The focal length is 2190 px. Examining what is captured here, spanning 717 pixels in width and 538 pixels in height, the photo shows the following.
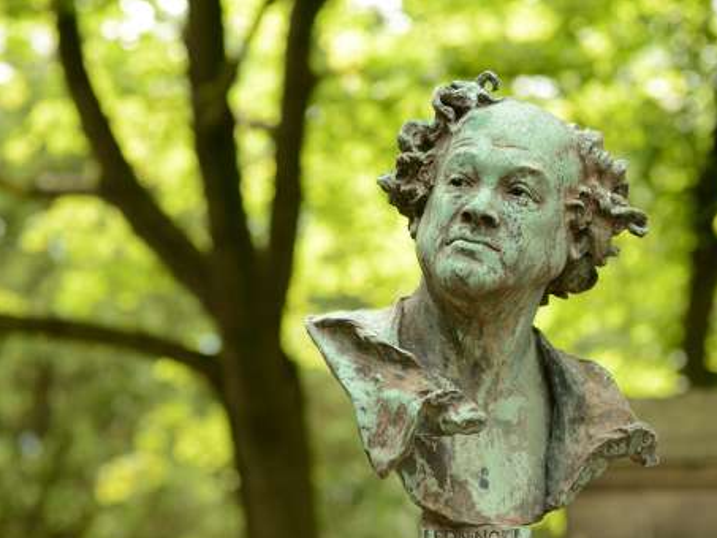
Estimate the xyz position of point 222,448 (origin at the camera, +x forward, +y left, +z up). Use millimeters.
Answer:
(22690, 1408, -1859)

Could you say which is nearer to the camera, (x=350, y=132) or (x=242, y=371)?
(x=242, y=371)

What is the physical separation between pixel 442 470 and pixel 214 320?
9538 mm

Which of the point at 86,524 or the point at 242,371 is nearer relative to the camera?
the point at 242,371

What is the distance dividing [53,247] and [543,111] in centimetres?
2192

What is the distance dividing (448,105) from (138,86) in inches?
501

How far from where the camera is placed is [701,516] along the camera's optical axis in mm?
10451

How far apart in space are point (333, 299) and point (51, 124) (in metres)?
6.51

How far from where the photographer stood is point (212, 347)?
27.0m

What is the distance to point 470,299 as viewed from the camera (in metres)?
5.28

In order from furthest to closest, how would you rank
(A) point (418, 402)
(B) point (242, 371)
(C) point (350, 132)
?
(C) point (350, 132) > (B) point (242, 371) > (A) point (418, 402)

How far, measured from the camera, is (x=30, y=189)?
15438mm

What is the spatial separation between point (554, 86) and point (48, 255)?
13.5 m

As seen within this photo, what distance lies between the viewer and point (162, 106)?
18.0 metres

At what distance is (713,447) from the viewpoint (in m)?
10.4

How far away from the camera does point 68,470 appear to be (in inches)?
1161

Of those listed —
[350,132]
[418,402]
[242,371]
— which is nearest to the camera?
[418,402]

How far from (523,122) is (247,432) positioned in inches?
356

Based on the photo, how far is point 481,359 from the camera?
5440mm

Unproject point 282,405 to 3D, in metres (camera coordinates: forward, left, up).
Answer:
(14.26, 0.49, -0.89)

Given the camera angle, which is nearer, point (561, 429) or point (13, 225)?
point (561, 429)

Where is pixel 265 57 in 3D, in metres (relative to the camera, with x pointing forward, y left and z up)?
(19.41, 0.82, 1.87)

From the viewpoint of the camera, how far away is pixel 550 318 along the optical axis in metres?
18.5
